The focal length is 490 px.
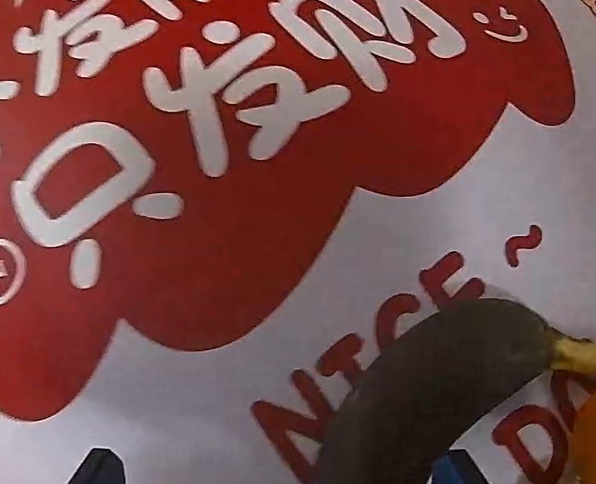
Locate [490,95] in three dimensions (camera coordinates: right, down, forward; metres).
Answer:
(0.083, -0.066, 0.194)

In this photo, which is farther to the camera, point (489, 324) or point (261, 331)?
point (261, 331)

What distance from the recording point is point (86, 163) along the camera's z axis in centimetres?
18.8

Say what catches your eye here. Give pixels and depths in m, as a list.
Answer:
- round desk (195, 394): 0.153 m

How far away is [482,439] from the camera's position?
0.474 feet

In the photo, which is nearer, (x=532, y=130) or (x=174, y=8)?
(x=532, y=130)

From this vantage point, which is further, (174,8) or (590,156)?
(174,8)

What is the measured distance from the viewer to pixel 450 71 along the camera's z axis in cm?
19.9

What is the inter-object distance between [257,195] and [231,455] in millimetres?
92

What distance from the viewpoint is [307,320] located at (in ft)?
0.528

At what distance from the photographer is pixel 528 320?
0.459 ft

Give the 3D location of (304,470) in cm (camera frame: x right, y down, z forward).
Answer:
(0.3, 7.2, 14.3)

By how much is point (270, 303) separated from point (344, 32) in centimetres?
12.9

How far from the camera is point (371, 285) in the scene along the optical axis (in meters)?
0.165

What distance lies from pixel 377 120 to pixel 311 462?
0.426ft

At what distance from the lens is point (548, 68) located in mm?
202

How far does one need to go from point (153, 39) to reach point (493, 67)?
155 millimetres

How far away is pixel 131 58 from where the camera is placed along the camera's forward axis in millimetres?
209
